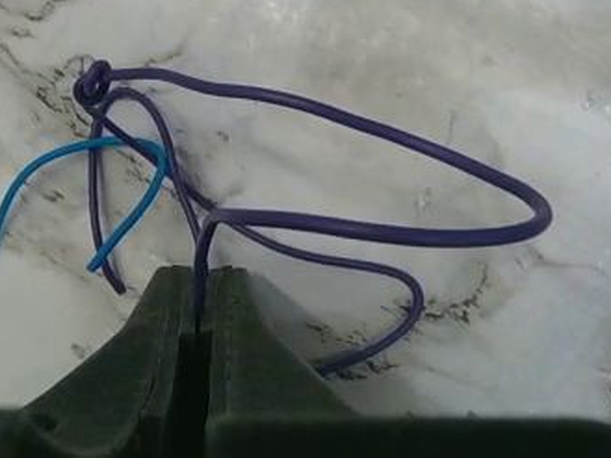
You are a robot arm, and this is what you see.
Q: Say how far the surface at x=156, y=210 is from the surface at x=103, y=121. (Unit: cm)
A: They're about 2.3 centimeters apart.
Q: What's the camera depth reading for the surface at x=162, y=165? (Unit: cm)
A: I'd estimate 15.3 centimeters.
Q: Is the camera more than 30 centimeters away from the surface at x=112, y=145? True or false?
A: False
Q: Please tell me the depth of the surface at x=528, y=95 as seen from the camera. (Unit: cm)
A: Around 14.2 centimeters.
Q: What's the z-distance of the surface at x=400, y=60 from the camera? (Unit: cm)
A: Somewhere near 14.6 centimeters.
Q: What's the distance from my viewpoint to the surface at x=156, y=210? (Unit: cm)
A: 15.5 centimeters or so.
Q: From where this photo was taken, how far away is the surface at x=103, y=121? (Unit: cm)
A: The surface at x=103, y=121 sits about 15.5 centimeters away.
